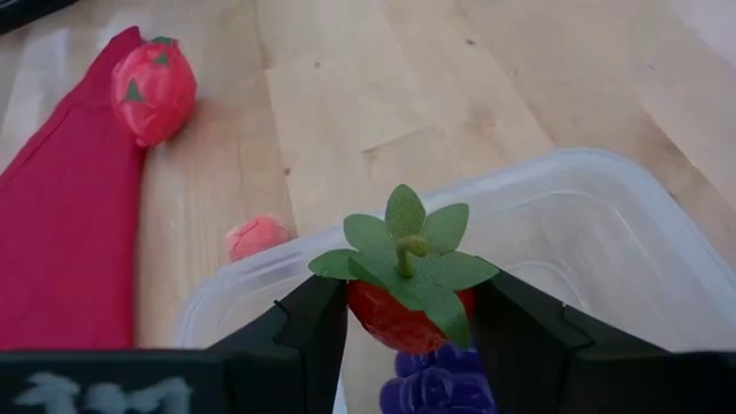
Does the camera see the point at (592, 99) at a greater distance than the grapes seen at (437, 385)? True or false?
True
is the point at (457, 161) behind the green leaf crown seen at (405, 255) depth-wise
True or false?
True
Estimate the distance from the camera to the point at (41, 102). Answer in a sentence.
Looking through the camera, the point at (41, 102) is about 31.3 cm away.
